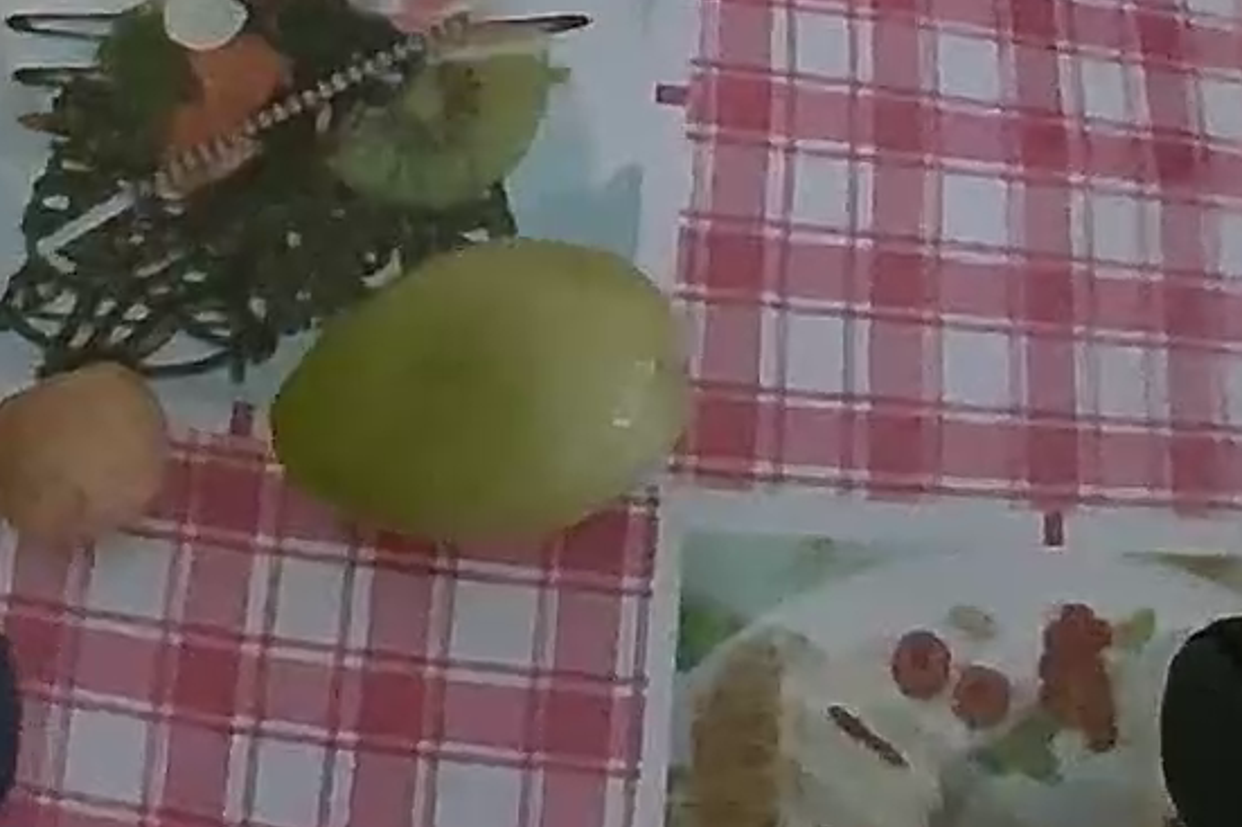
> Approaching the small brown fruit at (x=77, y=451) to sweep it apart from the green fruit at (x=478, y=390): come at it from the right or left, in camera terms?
right
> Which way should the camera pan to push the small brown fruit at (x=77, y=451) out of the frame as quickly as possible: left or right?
right
